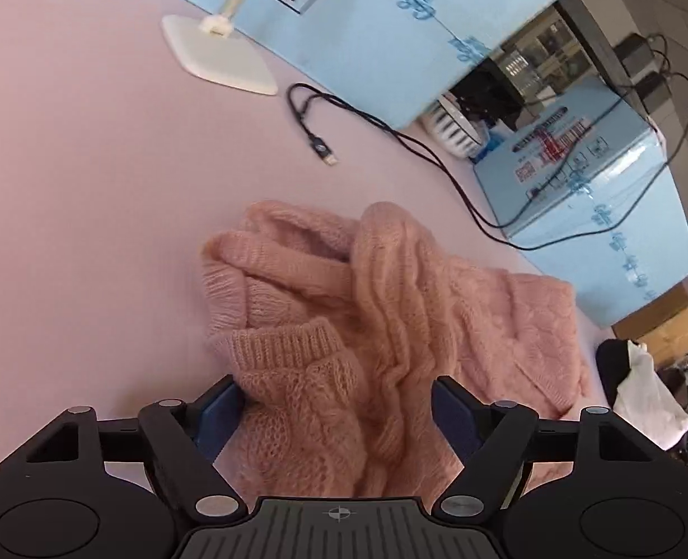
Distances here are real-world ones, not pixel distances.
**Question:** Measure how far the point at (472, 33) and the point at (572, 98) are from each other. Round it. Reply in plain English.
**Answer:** The distance of the point at (472, 33) from the point at (572, 98) is about 29 centimetres.

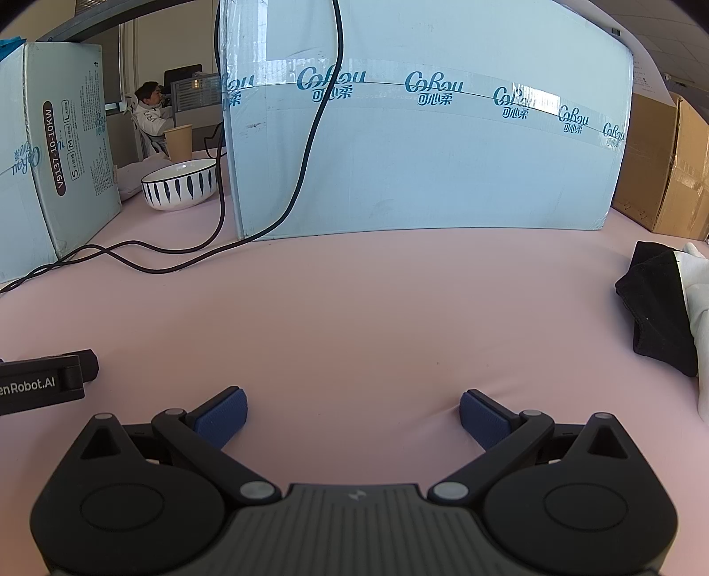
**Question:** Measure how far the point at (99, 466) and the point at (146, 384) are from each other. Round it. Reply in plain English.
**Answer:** The distance of the point at (99, 466) from the point at (146, 384) is about 12 centimetres.

